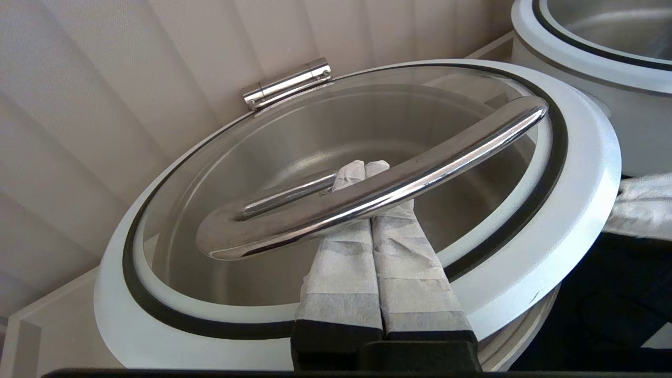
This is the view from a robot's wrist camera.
Judging by depth only, is the spot at (31, 298) nearer to the viewer than the spot at (34, 148)? Answer yes or no.
Answer:
no
Judging by depth only, is the spot at (401, 49) nearer to the viewer than the spot at (87, 177)? Answer yes or no.
Answer:
no
Judging by depth only, is the spot at (331, 18) nearer to the viewer than the spot at (30, 107)? Answer yes or no.
Answer:
no
What's the depth of the spot at (90, 356) in this frame? Use a full sentence.
Answer:
In this image, the depth of the spot at (90, 356) is roughly 0.374 m.
How far apart are the spot at (30, 107) and the spot at (87, 177) in real space, point to point? Use a full sentence.
Answer:
Measured in 3D, the distance from the spot at (30, 107) to the spot at (87, 177) is 0.093 m.
Not the pixel distance, the real one: how far is the spot at (31, 298) from the spot at (331, 18)? Use a full sentence.
Answer:
The spot at (31, 298) and the spot at (331, 18) are 0.546 m apart.
What is the Euclidean distance between the spot at (34, 148) and the spot at (90, 356)? Use a full sentence.
Answer:
The spot at (34, 148) and the spot at (90, 356) sit about 0.235 m from each other.
